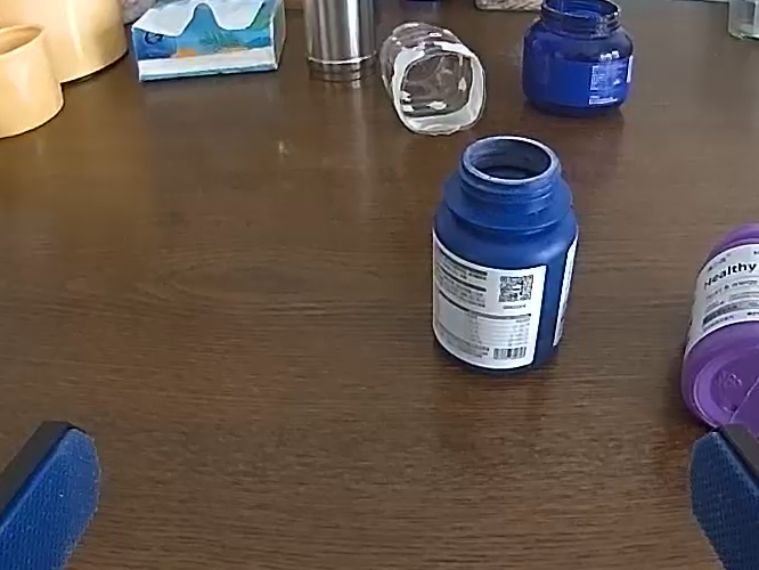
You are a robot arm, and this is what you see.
(1) If the upright blue bottle at column 504, row 271 should be pushed toward the yellow mug, do the fingers go on its right or left side in the camera image?
Solution: Right
(2) Is the claim 'the yellow mug is not on the right side of the photo' correct?
Solution: Yes
(3) Would a gripper entering from the left border of the photo reach the upright blue bottle at column 504, row 271 sooner than one entering from the right border?
Solution: No
(4) Would a student be correct in claiming the camera is closer to the upright blue bottle at column 504, row 271 than to the yellow mug?
Solution: Yes
(5) If the two objects were slid sideways until they lined up along the camera's line of sight, which would block the other from view, the purple bottle at column 751, row 330 or the yellow mug?
Solution: The purple bottle
(6) Suppose the purple bottle at column 751, row 330 gets flicked horizontally so it crosses the whole picture before leaving. Does it go left or right?
Solution: Left
